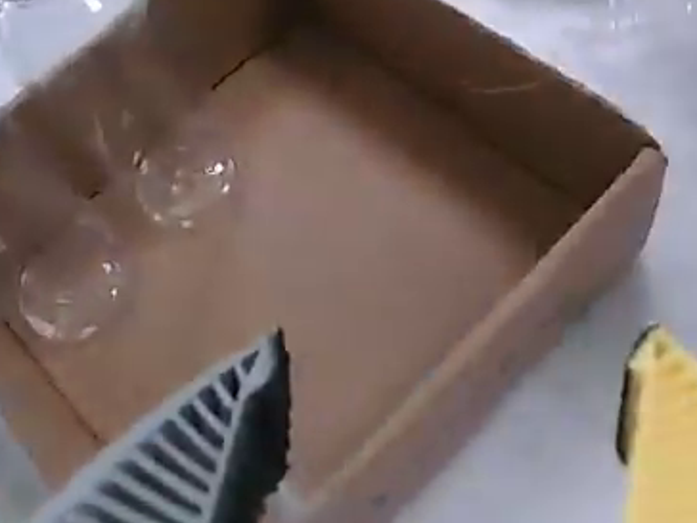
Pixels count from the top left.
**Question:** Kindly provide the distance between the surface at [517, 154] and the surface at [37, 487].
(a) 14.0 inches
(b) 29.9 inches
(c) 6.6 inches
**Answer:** c

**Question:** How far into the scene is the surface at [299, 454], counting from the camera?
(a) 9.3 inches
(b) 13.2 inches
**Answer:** a

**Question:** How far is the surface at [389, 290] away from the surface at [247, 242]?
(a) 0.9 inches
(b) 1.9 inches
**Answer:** b

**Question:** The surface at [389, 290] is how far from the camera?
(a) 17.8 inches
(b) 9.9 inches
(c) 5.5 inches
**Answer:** b

